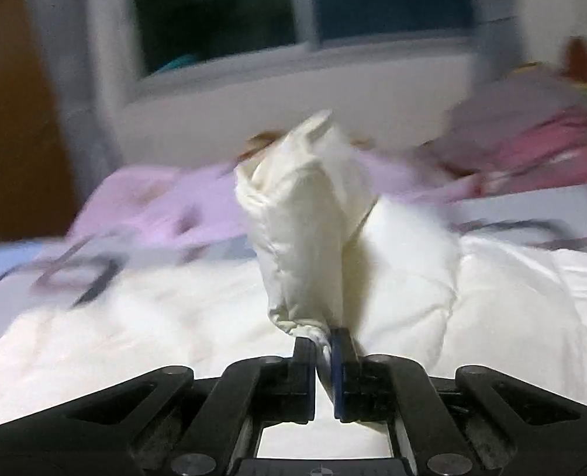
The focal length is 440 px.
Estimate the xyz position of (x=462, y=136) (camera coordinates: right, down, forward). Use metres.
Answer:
(0.636, -0.387, 1.561)

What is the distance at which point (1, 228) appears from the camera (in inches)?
87.36

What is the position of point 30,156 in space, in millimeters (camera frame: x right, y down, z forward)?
(-1395, -425, 2008)

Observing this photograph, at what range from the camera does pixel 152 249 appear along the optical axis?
63.7 cm

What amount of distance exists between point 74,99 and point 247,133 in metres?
0.820

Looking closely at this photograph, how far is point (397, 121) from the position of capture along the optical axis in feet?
5.906

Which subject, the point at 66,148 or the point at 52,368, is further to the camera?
the point at 66,148

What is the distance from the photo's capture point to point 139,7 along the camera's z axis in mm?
1758

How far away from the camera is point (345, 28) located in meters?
1.717

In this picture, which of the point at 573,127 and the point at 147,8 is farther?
the point at 147,8

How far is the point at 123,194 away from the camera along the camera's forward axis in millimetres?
1200

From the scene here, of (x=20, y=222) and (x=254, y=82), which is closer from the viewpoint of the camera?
(x=254, y=82)

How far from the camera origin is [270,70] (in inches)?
72.01

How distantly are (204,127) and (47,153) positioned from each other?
2.855 ft

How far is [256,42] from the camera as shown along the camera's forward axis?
1.790m

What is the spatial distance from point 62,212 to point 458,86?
2.017 meters

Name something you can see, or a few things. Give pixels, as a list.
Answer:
- cream garment [304,228]

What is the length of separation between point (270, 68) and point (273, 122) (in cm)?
24.6
